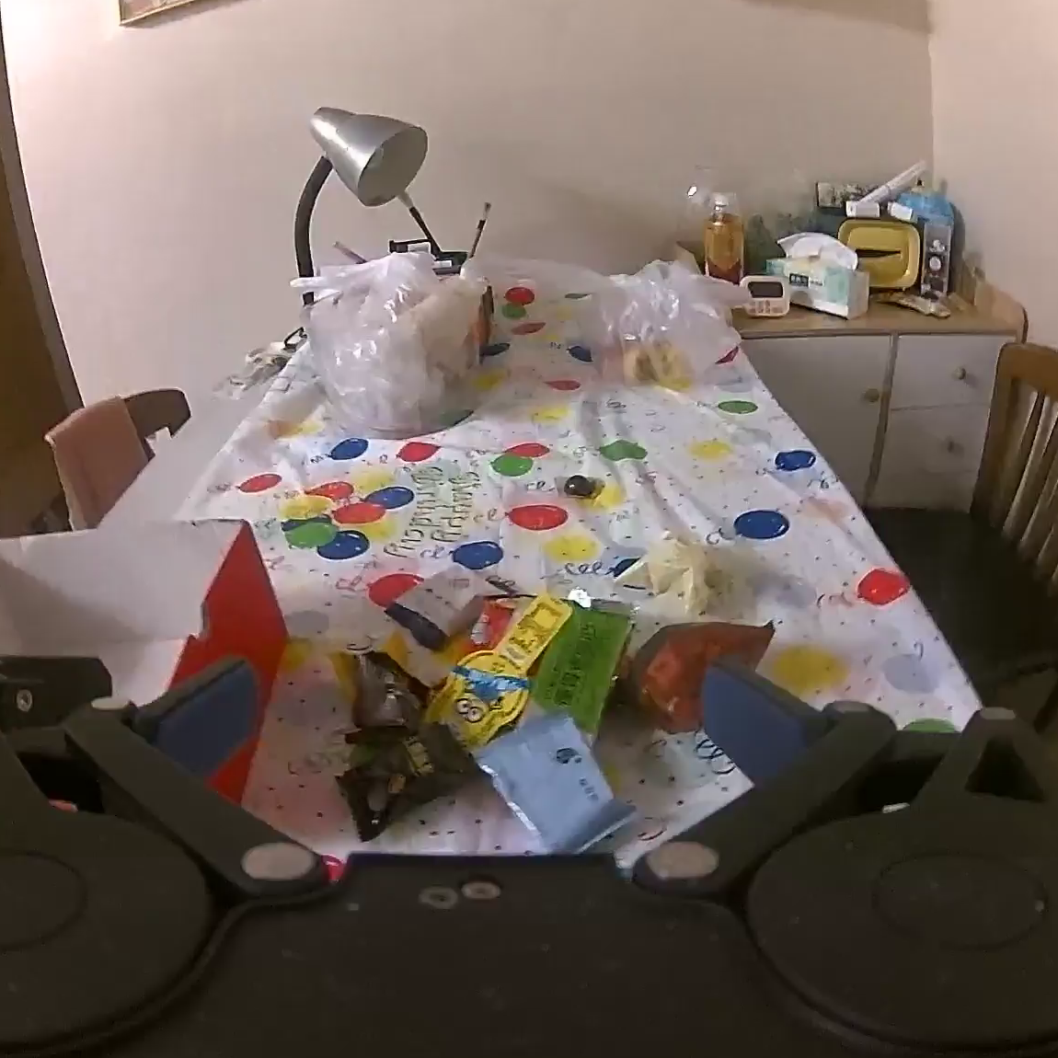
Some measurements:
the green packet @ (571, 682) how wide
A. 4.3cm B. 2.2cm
A
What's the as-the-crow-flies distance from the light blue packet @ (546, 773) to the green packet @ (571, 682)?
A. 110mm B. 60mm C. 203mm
B
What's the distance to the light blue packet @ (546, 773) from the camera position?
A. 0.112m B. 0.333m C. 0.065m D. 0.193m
B
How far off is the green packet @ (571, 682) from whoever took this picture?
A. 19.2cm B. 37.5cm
B
